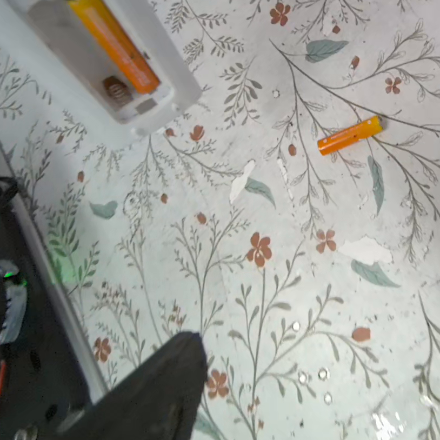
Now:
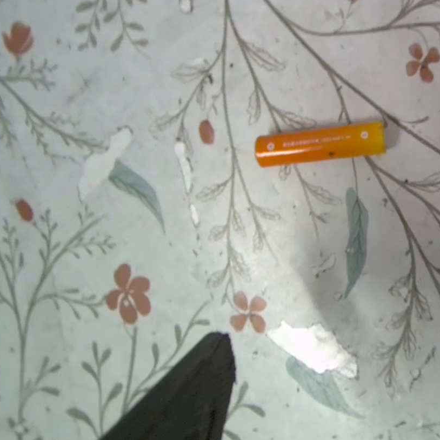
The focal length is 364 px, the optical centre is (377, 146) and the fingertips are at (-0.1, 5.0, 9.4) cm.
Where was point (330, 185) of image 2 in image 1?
[358, 157]
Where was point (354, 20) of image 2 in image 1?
[356, 76]
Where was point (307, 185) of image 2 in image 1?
[346, 161]
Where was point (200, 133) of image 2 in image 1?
[289, 151]
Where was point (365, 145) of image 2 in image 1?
[371, 128]
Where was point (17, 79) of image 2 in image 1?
[197, 152]
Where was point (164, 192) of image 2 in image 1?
[274, 187]
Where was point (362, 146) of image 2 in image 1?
[370, 129]
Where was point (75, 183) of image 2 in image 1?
[227, 196]
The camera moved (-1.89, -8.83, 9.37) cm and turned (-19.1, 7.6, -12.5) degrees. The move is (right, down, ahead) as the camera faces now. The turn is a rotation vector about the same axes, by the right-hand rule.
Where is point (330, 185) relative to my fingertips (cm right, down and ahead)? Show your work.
In image 1: (358, 157)
Lens distortion: small
Corrected for the turn = (358, 157) rotated by (19.1, -7.6, 12.5) degrees = (319, 22)
Shift in y = 22 - 185 = -163 px
Pixels from centre = 22 - 146 = -124 px
Depth = (focal length · move down - pixels from centre · move ahead) / shift = (364 · (-8.83) - (-124) · 9.37) / (-163) = (-3214.12 - (-1161.88)) / (-163) = -2052.24 / (-163) = 12.6 cm
Right of the camera = (x - centre x) · depth / focal length = (330 - 377) · 12.6 / 364 = -1.6 cm
Down from the camera = (y - centre y) · depth / focal length = (185 - 146) · 12.6 / 364 = 1.3 cm
Offset = (right, down, depth) - fingertips = (-1.6, 1.3, 12.6) - (-0.1, 5.0, 9.4) = (-1.5, -3.7, 3.2) cm
If I closed now, would that point be between the fingertips? no
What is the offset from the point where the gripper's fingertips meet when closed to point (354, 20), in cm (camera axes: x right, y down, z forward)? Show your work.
In image 1: (356, 76)
Lens distortion: small
Corrected for the turn = (356, 76) rotated by (19.1, -7.6, 12.5) degrees = (333, -75)
Shift in y = -75 - 20 = -95 px
Pixels from centre = -75 - 146 = -221 px
Depth = (focal length · move down - pixels from centre · move ahead) / shift = (364 · (-8.83) - (-221) · 9.37) / (-95) = (-3214.12 - (-2070.77)) / (-95) = -1143.35 / (-95) = 12.0 cm
Right of the camera ≈ -0.8 cm
Down from the camera ≈ -3.9 cm
Offset = (right, down, depth) - fingertips = (-0.8, -3.9, 12.0) - (-0.1, 5.0, 9.4) = (-0.7, -8.9, 2.6) cm
If I closed now, would that point be between the fingertips? no
